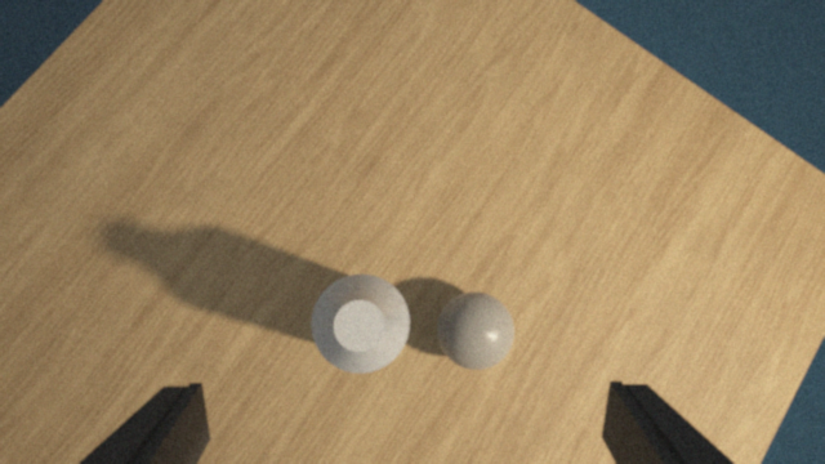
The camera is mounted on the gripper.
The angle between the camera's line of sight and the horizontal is 80°.
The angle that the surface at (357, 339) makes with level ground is 0°.
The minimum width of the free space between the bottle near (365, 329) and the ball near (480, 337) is 0.033 metres.
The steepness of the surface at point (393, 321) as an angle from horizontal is 59°.
